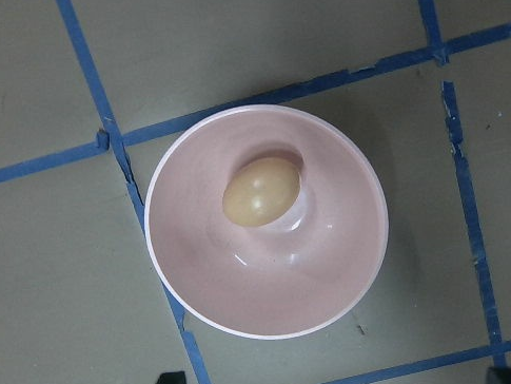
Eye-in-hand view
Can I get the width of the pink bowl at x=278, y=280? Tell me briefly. Side to side, the width of the pink bowl at x=278, y=280 is about 14.9 cm.
